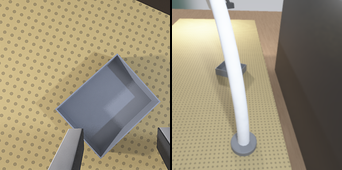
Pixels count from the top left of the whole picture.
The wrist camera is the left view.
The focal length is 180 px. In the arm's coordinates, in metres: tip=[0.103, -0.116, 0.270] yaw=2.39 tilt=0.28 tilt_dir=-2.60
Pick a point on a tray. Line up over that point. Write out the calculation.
Tray: pixel (108, 105)
Going straight down, the gripper lands at: (100, 108)
Gap right in the image ≈ 0.014 m
Gap up in the image ≈ 0.005 m
Image right, in the arm's axes = (cos(yaw), sin(yaw)) = (cos(2.39), sin(2.39)) = (-0.731, 0.683)
Image up, in the arm's axes = (-sin(yaw), cos(yaw)) = (-0.683, -0.731)
Move = gap right × image right + gap up × image up = 0.014 × (-0.731, 0.683) + 0.005 × (-0.683, -0.731) = (-0.014, 0.006) m
Target = tip + move = (0.103, -0.116) + (-0.014, 0.006) = (0.089, -0.110) m
Distance to move = √((-0.014)² + 0.006²) = 0.015 m
Already lined up (within 0.02 m)? 0.015 < 0.02, so yes
